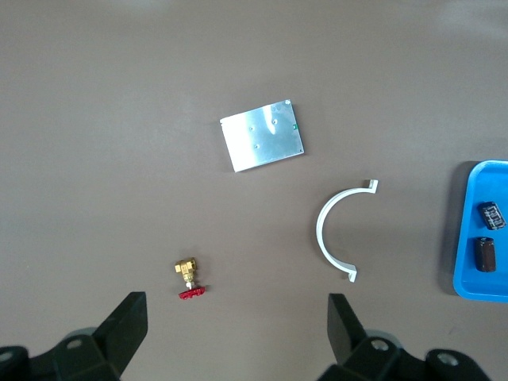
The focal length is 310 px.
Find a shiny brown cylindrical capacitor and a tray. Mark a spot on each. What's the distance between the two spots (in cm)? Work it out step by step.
Shiny brown cylindrical capacitor: at (484, 244), depth ≈ 56.4 cm
Tray: at (487, 182), depth ≈ 57.8 cm
Difference across the image ≈ 11.5 cm
Depth difference = 57.8 - 56.4 = 1.4 cm
Total distance = √(difference across the image² + depth difference²) = √(11.5² + 1.4²) = 11.6 cm
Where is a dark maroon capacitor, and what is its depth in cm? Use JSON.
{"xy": [489, 210], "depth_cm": 55.5}
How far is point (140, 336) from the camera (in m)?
0.143
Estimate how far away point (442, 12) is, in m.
0.550
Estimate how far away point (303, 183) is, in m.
0.596
